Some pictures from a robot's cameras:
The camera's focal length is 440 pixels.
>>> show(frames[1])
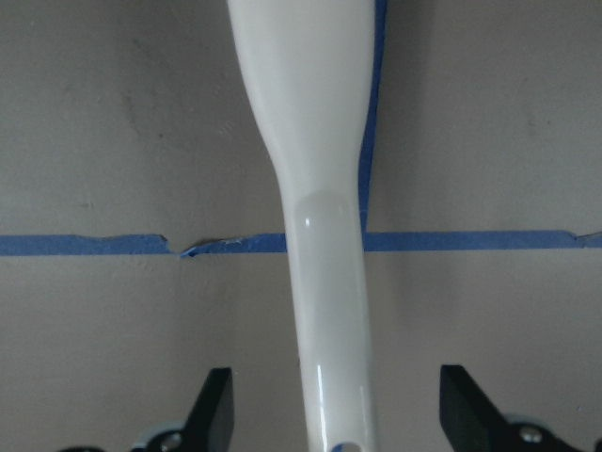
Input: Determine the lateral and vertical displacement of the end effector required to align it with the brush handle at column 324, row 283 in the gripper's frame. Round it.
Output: Left 0 centimeters and up 4 centimeters
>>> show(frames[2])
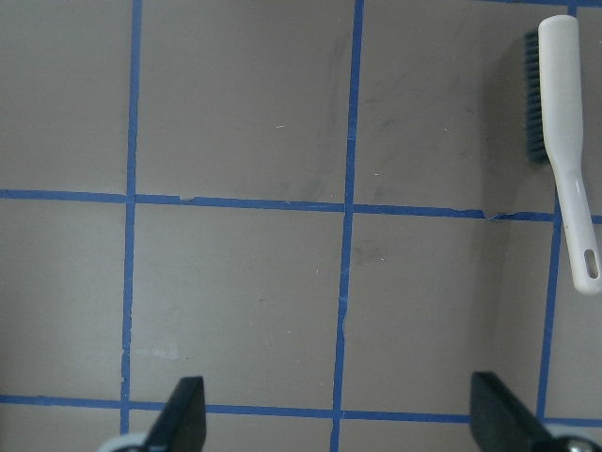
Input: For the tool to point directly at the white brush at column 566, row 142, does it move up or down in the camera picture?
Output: Up
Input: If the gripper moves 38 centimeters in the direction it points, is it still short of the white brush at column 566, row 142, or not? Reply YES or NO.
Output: NO
